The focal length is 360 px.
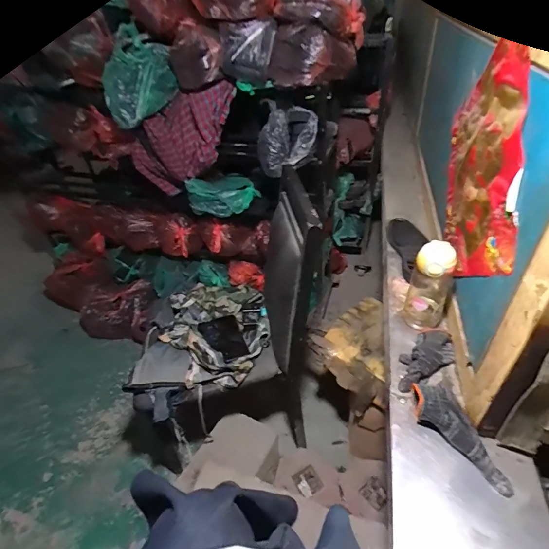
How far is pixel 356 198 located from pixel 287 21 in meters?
0.941

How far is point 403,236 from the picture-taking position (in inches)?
40.28

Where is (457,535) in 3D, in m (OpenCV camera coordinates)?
(0.245, 0.349, 0.477)

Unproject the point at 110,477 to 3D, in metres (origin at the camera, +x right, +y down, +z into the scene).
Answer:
(-0.560, 0.691, 1.214)

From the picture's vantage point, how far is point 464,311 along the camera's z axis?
2.200 feet

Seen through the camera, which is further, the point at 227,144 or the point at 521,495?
the point at 227,144

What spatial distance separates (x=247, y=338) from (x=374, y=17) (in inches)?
89.84

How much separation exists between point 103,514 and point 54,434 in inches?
15.38

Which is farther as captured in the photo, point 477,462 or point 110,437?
point 110,437

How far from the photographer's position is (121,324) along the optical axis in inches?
65.58

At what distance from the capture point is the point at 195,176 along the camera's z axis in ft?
4.130

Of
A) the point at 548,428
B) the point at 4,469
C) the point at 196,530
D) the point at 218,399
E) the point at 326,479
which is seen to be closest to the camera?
the point at 196,530

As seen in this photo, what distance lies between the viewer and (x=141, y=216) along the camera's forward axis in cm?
155.1

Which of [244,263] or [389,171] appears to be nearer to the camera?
[389,171]

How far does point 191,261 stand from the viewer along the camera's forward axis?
1.621 m

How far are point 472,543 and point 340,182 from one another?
4.770ft

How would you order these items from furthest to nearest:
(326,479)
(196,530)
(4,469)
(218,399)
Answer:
(4,469), (326,479), (218,399), (196,530)

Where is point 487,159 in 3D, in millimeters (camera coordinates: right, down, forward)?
(362, -195, 606)

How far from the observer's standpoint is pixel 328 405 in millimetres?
1365

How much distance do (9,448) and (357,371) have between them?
1.314 meters

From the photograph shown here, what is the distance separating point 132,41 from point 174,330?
0.846 m

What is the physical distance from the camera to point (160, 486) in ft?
1.537

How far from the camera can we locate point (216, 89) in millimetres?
1029
